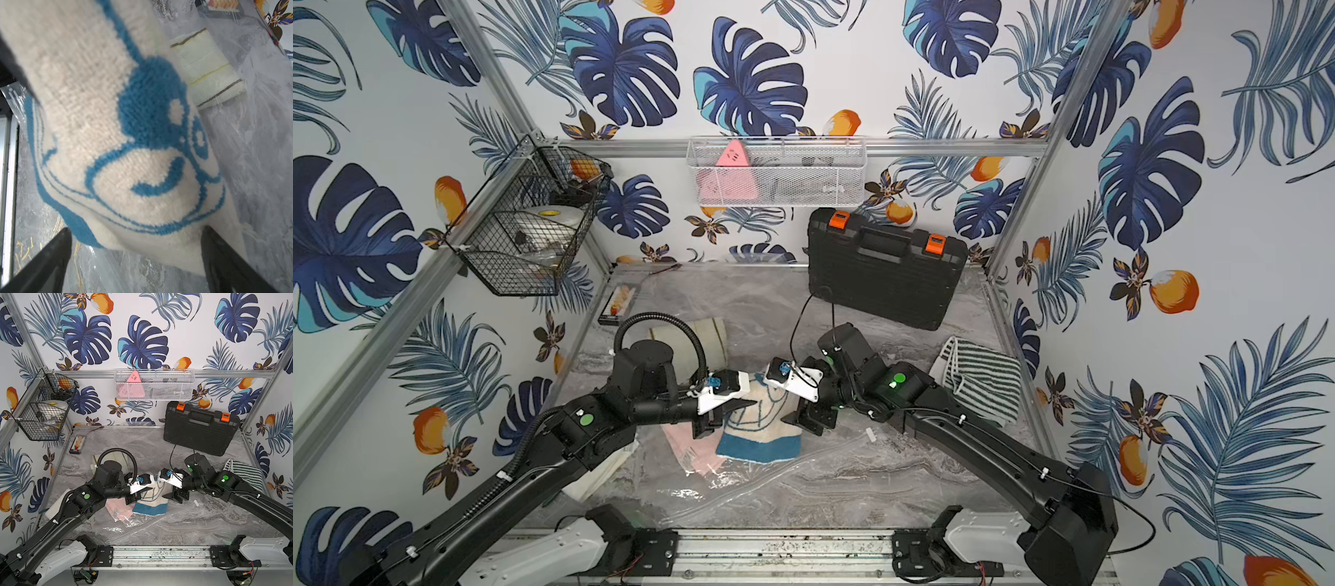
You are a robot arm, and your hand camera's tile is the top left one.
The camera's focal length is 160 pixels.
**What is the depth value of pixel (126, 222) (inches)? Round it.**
3

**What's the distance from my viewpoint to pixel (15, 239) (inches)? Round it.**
10

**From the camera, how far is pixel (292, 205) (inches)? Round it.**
14

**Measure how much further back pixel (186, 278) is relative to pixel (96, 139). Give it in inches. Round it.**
8

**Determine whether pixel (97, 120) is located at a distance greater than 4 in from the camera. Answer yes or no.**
no

